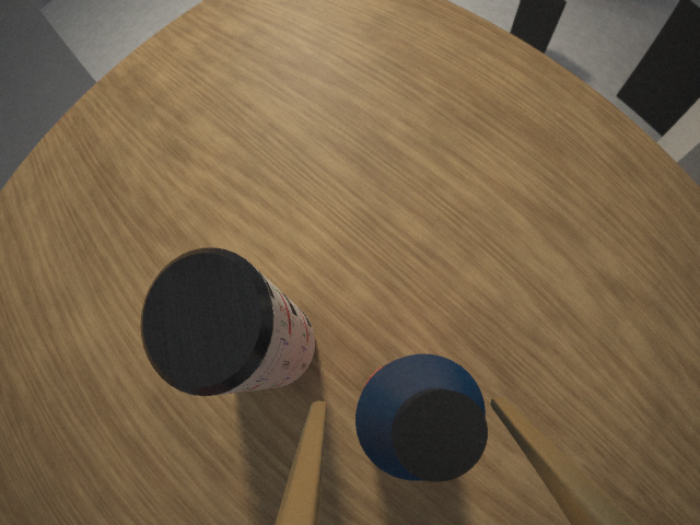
Estimate depth: the can at pixel (x=222, y=326).
(A) 0.198 m
(B) 0.141 m
B
Give the depth of the bottle at pixel (x=426, y=423) relative to the camera.
(A) 0.175 m
(B) 0.059 m
(C) 0.102 m
(D) 0.303 m
C
The point at (x=614, y=350): more than 0.1 m from the lens or not?
(A) Yes
(B) No
A
